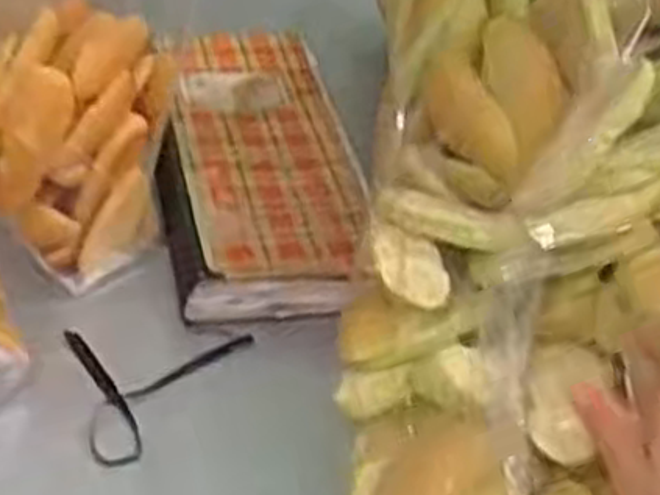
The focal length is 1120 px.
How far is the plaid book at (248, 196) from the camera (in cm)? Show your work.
Edges: (259, 32), (259, 322)
Physical size ≈ 20.7 cm
Size in pixels = 322 - 32 = 290 px
Depth = focal length × physical size / size in pixels = 1120 × 20.7 / 290 = 79.9 cm
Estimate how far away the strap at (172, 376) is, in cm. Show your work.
Edges: (65, 341), (254, 341)
Physical size ≈ 10.8 cm
Size in pixels = 254 - 65 = 189 px
Depth = focal length × physical size / size in pixels = 1120 × 10.8 / 189 = 64.0 cm
